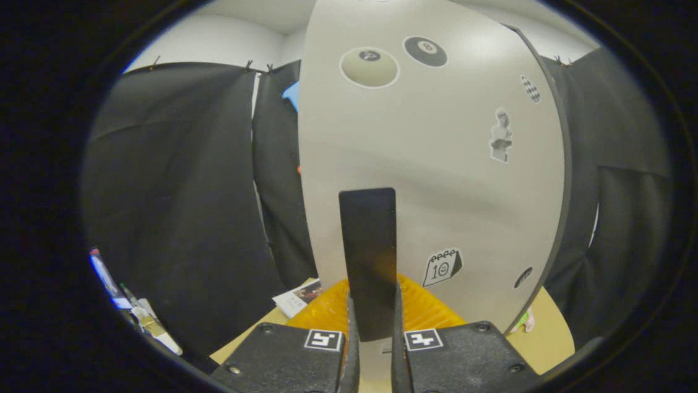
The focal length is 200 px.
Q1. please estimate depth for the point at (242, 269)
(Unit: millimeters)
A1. Approximately 848 mm.

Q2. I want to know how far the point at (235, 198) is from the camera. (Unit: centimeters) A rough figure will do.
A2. Maybe 87 cm.

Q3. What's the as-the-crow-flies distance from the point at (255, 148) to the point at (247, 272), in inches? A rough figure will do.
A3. Around 29 in.

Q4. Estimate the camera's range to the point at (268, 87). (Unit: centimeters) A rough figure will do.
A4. That's 94 cm.

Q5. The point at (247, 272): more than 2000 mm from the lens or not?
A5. no

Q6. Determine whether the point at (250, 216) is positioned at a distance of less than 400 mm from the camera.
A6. no

